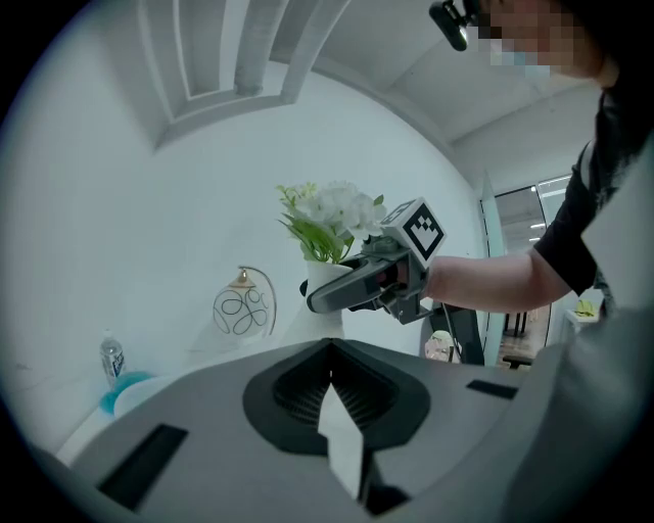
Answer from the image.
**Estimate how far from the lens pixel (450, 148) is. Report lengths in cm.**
174.0

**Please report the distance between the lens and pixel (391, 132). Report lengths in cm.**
87.2

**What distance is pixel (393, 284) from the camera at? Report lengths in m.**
0.193

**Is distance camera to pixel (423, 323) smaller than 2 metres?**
yes

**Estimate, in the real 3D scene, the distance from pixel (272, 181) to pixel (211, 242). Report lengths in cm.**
30.3

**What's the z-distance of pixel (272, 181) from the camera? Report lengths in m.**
0.512

